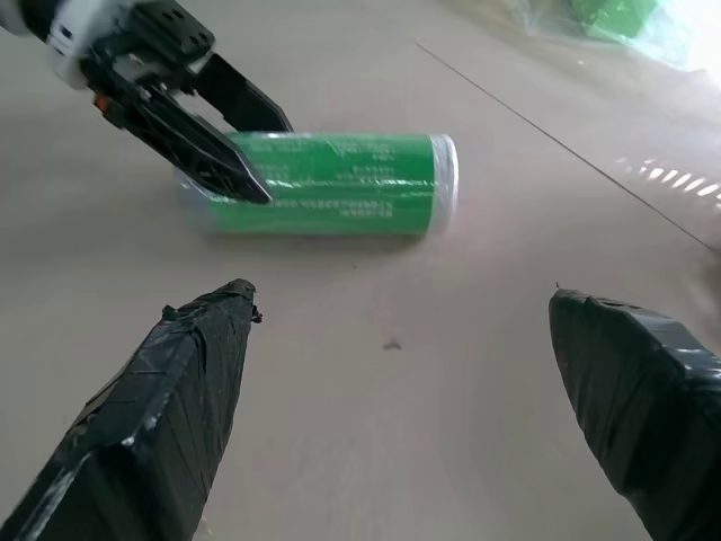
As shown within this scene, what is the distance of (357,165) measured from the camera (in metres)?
0.229

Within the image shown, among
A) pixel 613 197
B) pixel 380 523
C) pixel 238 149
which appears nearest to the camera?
pixel 380 523

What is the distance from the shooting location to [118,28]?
0.198m

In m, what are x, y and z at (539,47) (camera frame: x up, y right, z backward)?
(0.206, 0.168, -0.405)

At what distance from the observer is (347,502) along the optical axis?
165mm

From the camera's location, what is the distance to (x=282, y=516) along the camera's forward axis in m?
0.161

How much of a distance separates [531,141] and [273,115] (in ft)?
0.597

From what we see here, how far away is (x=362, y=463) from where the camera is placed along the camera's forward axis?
0.173 m

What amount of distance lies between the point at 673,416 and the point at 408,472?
0.125m

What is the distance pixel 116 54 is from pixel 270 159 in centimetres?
8.2

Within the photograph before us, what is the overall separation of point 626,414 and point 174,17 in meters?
0.240

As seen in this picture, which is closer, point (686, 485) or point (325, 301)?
point (686, 485)

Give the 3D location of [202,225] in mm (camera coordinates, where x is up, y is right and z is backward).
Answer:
(24, -82, -238)

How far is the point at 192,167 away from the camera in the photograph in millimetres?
210

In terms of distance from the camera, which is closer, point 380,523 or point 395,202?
point 380,523

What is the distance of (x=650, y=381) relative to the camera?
6.7 cm

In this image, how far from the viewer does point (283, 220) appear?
0.234m

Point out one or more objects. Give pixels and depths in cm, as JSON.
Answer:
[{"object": "can", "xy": [327, 186], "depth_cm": 22.8}]
